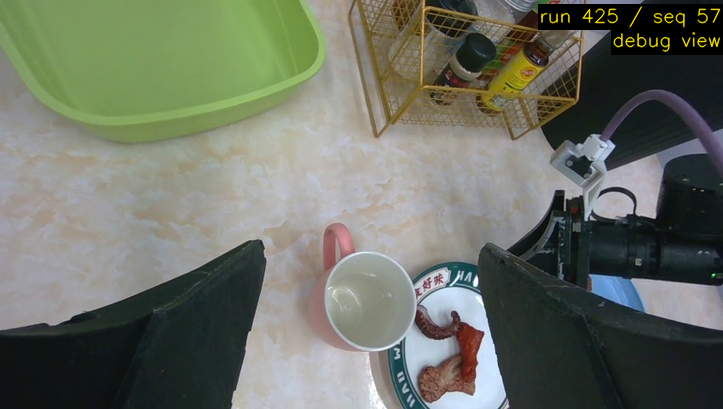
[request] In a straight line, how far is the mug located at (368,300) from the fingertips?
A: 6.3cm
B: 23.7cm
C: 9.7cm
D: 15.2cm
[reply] B
